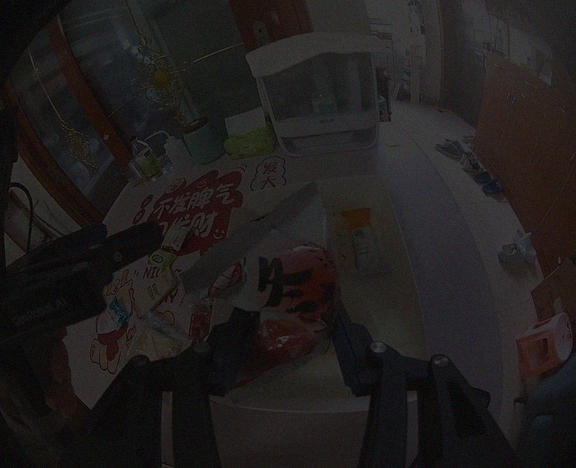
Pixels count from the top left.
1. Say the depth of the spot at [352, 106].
That's 40.3 cm.
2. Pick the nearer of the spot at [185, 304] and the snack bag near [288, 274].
Going with the snack bag near [288, 274].
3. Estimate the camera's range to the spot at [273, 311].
The spot at [273, 311] sits about 8.9 cm away.
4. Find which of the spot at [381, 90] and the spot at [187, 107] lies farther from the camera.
Probably the spot at [381, 90].
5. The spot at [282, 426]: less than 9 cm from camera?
no
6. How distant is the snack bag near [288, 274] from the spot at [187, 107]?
roughly 76.7 cm
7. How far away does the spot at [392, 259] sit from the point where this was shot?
Looks like 29.2 cm.
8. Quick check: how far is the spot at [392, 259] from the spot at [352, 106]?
I'd say 35.1 cm.
